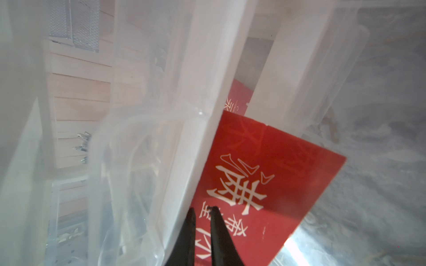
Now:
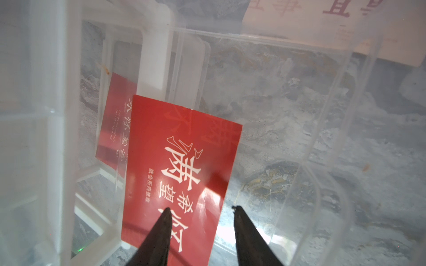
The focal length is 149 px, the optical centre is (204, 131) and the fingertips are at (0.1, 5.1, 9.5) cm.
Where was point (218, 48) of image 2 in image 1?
[384, 35]
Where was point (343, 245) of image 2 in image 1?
out of view
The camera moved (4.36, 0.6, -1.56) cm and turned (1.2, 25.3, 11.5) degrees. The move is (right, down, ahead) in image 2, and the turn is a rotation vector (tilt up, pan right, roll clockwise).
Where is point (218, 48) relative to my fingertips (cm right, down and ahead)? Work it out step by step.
In image 1: (384, 35)
Lens distortion: small
With the camera's turn undone = (384, 35) rotated by (-1.2, -25.3, -11.5) degrees = (259, 47)
Shift in x = 259 - 218 = 41 px
Pixels from centre = 259 - 204 = 55 px
Depth = (focal length * move right - pixels from centre * move ahead) / shift = (149 * 4.36 - 55 * (-1.56)) / 41 = (649.64 - (-85.8)) / 41 = 735.44 / 41 = 17.9 cm
Right of the camera: about 1.7 cm
Down from the camera: about -9.2 cm
From the fingertips = (right, down, depth) - fingertips = (1.7, -9.2, 17.9) - (0.1, 5.1, 9.5) = (1.6, -14.3, 8.4) cm
If I closed now, would that point be between the fingertips? no
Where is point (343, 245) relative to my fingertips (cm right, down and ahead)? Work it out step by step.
In image 1: out of view, so can't triangulate
Estimated depth: about 14.9 cm
Right of the camera: about 13.9 cm
Down from the camera: about 10.7 cm
From the fingertips = (right, down, depth) - fingertips = (13.9, 10.7, 14.9) - (0.1, 5.1, 9.5) = (13.8, 5.6, 5.4) cm
If I closed now, would that point be between the fingertips? no
